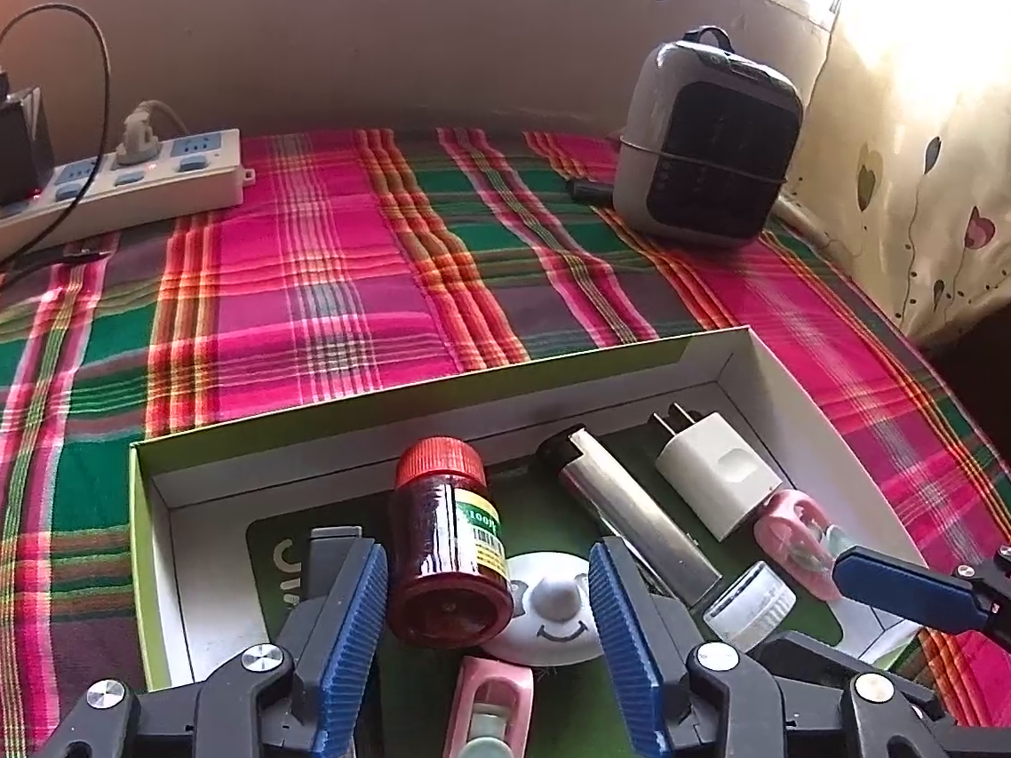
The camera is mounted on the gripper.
The side of the image the power strip must move toward to reach the red-capped jar is the right.
If the power strip were picked up and set down at the red cap seen at column 438, row 454, it would have traveled across the image to the right.
Pushing the power strip to the red cap seen at column 438, row 454 moves it, in depth from the camera, closer
toward the red-capped jar, the camera-relative depth direction for the power strip: closer
Toward the red cap seen at column 438, row 454, the power strip must move in the image in this vertical direction: down.
The answer for where the power strip is vertically in the image relative to the red-capped jar is up.
